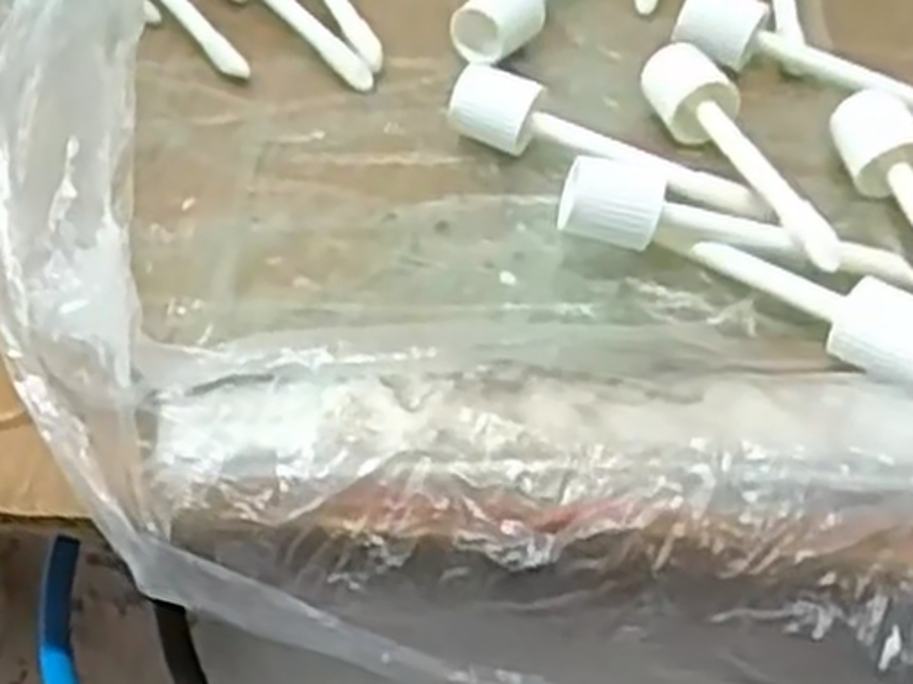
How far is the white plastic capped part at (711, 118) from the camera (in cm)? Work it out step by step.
Edge pixels: (663, 46), (824, 272)
Real size ≈ 6.8 cm
Size in the image = √((824 - 663)² + (272 - 46)²) = 277 px
Focal length ≈ 1320 px
Depth = focal length × real size / size in the image = 1320 × 6.8 / 277 = 32.4 cm
